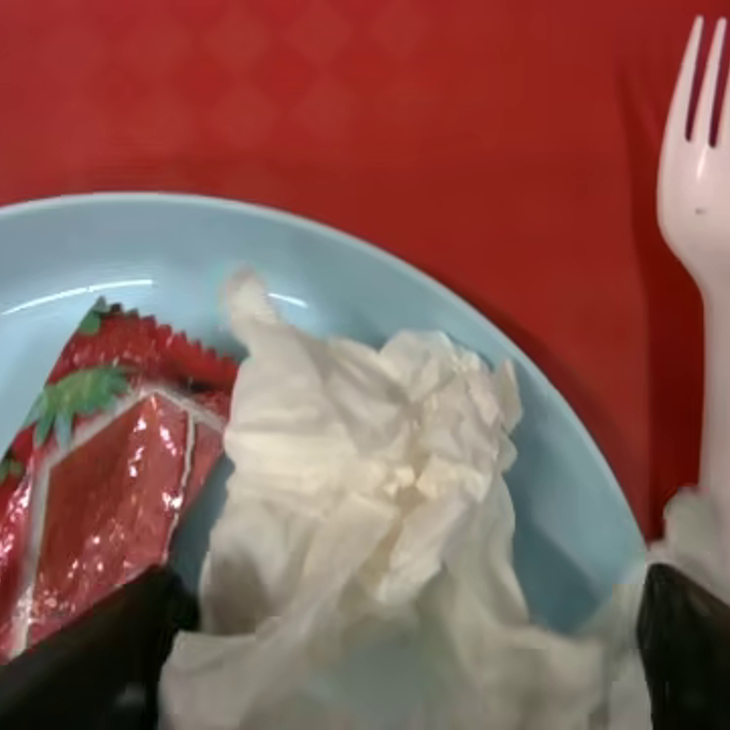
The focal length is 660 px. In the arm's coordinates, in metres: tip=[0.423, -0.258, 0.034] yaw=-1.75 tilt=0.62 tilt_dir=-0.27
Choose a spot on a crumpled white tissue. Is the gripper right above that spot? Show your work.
Crumpled white tissue: at (357, 509)
Spot straight below the gripper: (412, 596)
Error right in the image ≈ -0.008 m
Error up in the image ≈ 0.013 m
Image right, in the arm's axes = (cos(yaw), sin(yaw)) = (cos(-1.75), sin(-1.75)) = (-0.178, -0.984)
Image up, in the arm's axes = (-sin(yaw), cos(yaw)) = (0.984, -0.178)
Move = error right × image right + error up × image up = -0.008 × (-0.178, -0.984) + 0.013 × (0.984, -0.178) = (0.014, 0.006) m
New position = tip + move = (0.423, -0.258) + (0.014, 0.006) = (0.437, -0.252) m
Distance to move = √(0.014² + 0.006²) = 0.015 m
Lined up (within 0.02 m)? 0.015 < 0.02, so yes
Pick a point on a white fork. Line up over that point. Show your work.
White fork: at (718, 266)
Spot straight below the gripper: (412, 596)
Error right in the image ≈ 0.066 m
Error up in the image ≈ 0.063 m
Image right, in the arm's axes = (cos(yaw), sin(yaw)) = (cos(-1.75), sin(-1.75)) = (-0.178, -0.984)
Image up, in the arm's axes = (-sin(yaw), cos(yaw)) = (0.984, -0.178)
Move = error right × image right + error up × image up = 0.066 × (-0.178, -0.984) + 0.063 × (0.984, -0.178) = (0.050, -0.076) m
New position = tip + move = (0.423, -0.258) + (0.050, -0.076) = (0.473, -0.334) m
Distance to move = √(0.050² + (-0.076)²) = 0.091 m
Lined up before the move (within 0.02 m)? 0.091 ≥ 0.02, so no
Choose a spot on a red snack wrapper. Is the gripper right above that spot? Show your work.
Red snack wrapper: at (74, 487)
Spot straight below the gripper: (412, 596)
Error right in the image ≈ -0.058 m
Error up in the image ≈ 0.015 m
Image right, in the arm's axes = (cos(yaw), sin(yaw)) = (cos(-1.75), sin(-1.75)) = (-0.178, -0.984)
Image up, in the arm's axes = (-sin(yaw), cos(yaw)) = (0.984, -0.178)
Move = error right × image right + error up × image up = -0.058 × (-0.178, -0.984) + 0.015 × (0.984, -0.178) = (0.025, 0.054) m
New position = tip + move = (0.423, -0.258) + (0.025, 0.054) = (0.448, -0.204) m
Distance to move = √(0.025² + 0.054²) = 0.060 m
Lined up (within 0.02 m)? 0.060 ≥ 0.02, so no
